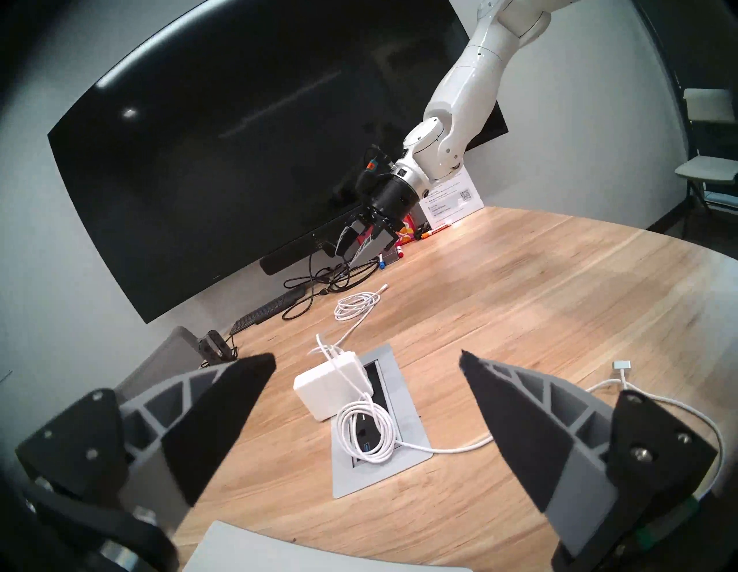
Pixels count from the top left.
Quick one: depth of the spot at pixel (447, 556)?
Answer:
Roughly 0.182 metres.
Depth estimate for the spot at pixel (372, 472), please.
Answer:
Looks like 0.289 metres.
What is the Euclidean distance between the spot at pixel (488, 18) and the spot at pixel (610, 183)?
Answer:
~1.400 metres
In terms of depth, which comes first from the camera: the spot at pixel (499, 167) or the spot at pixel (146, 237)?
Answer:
That would be the spot at pixel (146, 237).
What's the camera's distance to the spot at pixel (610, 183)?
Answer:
Looks like 1.283 metres.
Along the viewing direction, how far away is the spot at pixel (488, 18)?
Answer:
The spot at pixel (488, 18) sits about 0.398 metres away.
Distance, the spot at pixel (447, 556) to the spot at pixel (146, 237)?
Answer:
1.254 metres or so.
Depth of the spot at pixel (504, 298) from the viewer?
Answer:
The depth is 0.460 metres.
